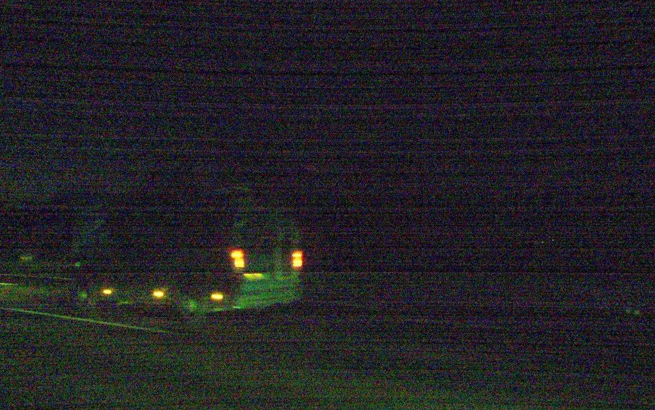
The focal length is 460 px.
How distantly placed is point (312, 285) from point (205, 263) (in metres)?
2.20

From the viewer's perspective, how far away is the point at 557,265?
53.7 feet

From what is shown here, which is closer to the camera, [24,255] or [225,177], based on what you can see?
[225,177]

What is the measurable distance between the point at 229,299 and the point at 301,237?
1.82m

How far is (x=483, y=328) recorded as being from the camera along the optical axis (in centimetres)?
871

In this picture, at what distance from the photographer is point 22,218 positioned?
6404 centimetres

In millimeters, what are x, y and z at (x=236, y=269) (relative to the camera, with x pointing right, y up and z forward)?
(-1717, -1167, 8799)

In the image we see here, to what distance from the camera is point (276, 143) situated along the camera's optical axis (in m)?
29.4

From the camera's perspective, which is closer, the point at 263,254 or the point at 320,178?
the point at 263,254

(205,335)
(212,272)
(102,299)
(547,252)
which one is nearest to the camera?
(205,335)

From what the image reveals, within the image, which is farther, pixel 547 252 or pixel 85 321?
pixel 547 252

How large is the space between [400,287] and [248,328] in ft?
25.5

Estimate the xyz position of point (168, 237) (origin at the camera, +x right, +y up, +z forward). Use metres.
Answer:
(-3.41, -0.69, 10.14)

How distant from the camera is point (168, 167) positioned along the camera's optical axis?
117 ft

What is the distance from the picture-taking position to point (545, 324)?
9.24 m

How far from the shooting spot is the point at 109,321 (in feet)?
31.4

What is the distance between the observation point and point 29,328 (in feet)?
29.2

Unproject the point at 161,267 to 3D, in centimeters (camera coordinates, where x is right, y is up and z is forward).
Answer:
(-354, -129, 1005)

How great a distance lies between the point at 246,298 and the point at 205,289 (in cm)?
112

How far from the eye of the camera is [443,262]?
19756 mm

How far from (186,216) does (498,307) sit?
8.10 meters

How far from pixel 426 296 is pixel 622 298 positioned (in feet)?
17.1

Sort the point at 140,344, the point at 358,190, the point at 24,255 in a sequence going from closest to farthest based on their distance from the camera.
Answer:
the point at 140,344 < the point at 358,190 < the point at 24,255
